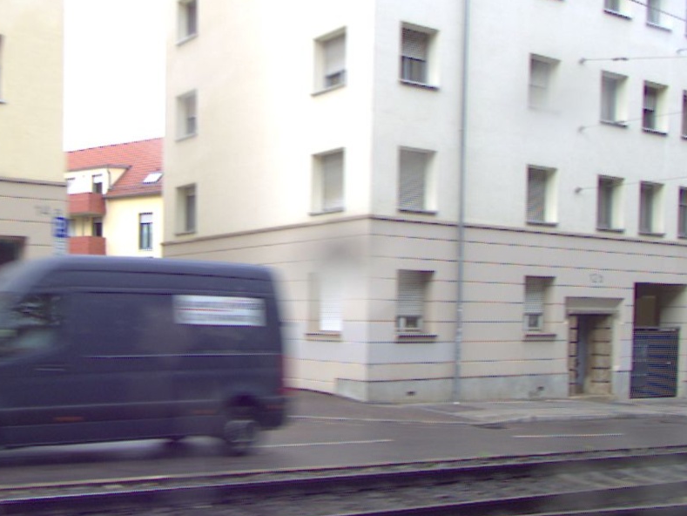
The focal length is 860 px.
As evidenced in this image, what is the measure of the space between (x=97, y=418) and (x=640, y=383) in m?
22.7

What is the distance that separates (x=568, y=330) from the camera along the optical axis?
26.5 meters

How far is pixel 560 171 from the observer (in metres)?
26.4

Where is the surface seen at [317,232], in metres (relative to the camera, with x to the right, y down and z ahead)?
(-0.73, -0.63, 22.57)

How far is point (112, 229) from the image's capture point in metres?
55.4

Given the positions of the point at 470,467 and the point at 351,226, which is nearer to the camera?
the point at 470,467

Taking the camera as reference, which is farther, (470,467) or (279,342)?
(279,342)

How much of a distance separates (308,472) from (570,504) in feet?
8.04

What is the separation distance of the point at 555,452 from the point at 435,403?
950 centimetres

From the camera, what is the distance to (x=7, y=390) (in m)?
9.41

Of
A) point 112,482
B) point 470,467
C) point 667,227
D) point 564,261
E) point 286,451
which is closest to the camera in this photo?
point 112,482

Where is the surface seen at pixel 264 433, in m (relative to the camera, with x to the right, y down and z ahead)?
(-1.08, 2.31, 11.63)

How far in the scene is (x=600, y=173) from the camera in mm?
28248

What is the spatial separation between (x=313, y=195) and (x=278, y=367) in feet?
37.8

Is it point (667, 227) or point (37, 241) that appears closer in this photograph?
point (37, 241)

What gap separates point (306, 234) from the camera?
22.9 meters

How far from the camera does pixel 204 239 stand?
26667 mm

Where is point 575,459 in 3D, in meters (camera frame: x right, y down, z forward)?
(2.87, 2.47, 11.37)

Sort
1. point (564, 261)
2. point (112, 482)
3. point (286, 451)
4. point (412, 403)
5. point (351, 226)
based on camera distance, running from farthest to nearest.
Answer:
point (564, 261) → point (351, 226) → point (412, 403) → point (286, 451) → point (112, 482)

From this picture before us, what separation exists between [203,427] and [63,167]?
1022 cm

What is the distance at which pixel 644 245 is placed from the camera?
2901cm

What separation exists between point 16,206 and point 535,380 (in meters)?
15.1

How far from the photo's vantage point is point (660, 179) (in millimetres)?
29667
